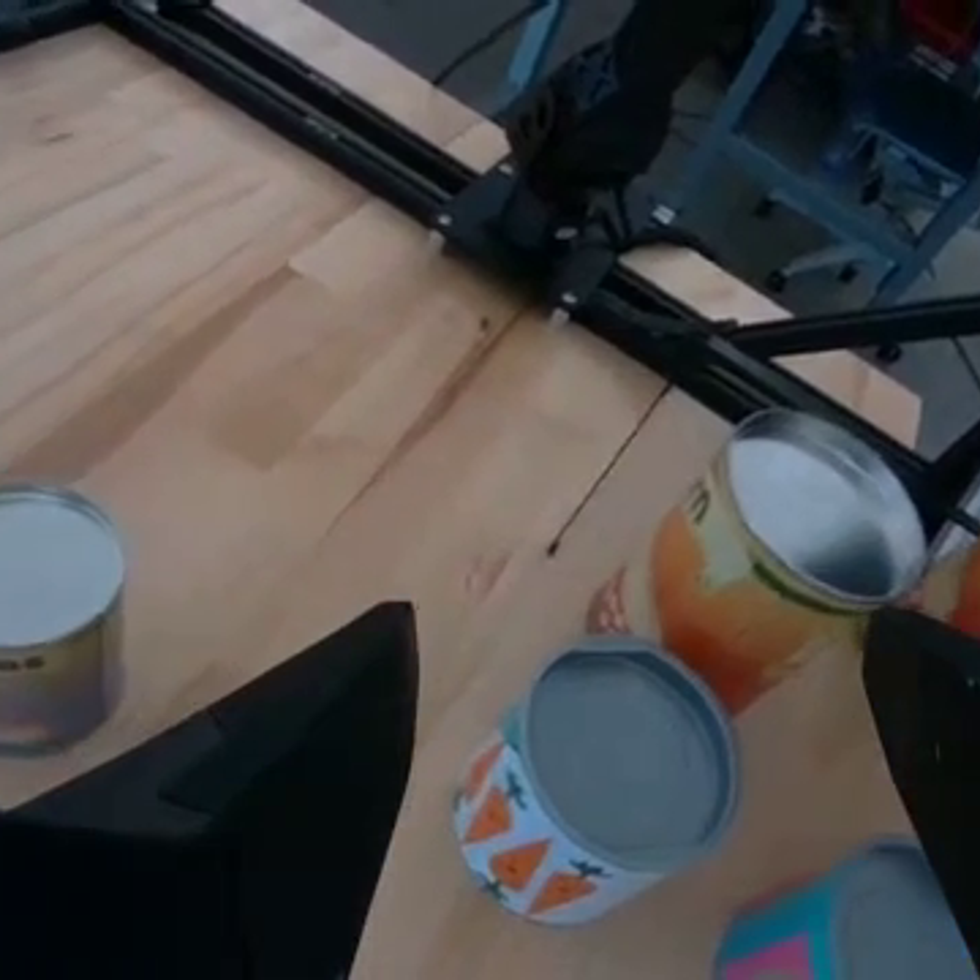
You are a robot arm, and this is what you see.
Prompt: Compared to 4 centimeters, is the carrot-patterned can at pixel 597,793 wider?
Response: yes

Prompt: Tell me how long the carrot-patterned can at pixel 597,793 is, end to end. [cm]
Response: 8.3 centimeters

